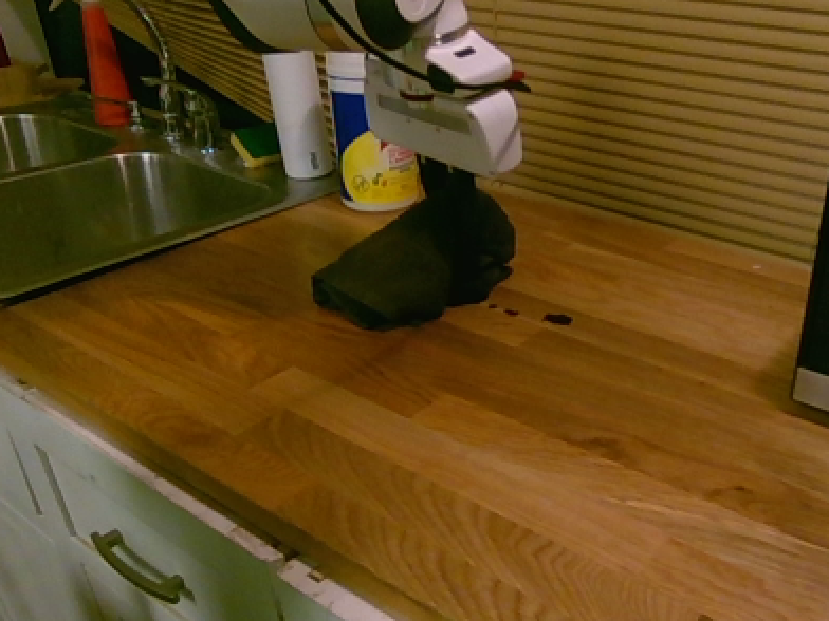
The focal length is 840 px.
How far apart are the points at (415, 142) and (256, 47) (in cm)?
17.6
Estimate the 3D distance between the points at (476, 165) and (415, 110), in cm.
9.4
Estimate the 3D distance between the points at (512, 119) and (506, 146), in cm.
2.4
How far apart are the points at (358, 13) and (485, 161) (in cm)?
17.7
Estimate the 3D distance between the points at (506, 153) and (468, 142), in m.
0.04
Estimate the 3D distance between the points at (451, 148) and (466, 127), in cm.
3.4
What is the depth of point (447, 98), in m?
0.74
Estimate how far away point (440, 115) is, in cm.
77.5
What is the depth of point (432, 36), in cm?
72.0
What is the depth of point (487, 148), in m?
0.74
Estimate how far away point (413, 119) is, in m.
0.81
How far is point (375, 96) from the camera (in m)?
0.84
